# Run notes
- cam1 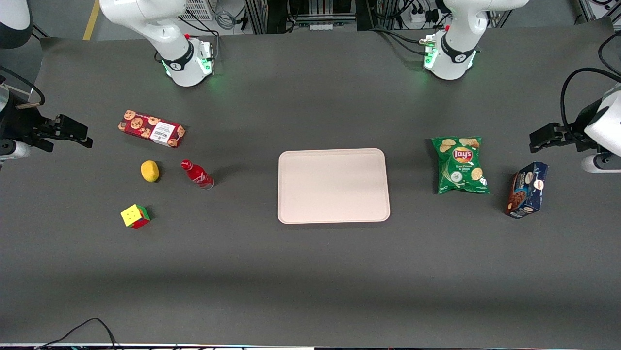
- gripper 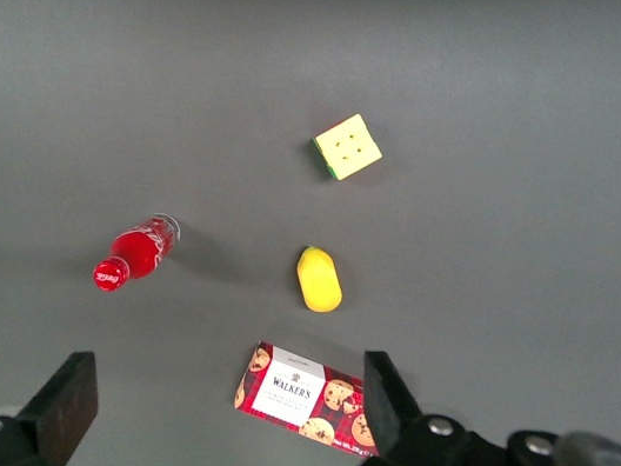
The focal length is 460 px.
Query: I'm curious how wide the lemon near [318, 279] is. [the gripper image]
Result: 2 inches
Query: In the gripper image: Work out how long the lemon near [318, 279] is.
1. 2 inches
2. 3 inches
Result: 2
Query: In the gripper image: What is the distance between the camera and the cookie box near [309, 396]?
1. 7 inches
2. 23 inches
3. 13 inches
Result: 2
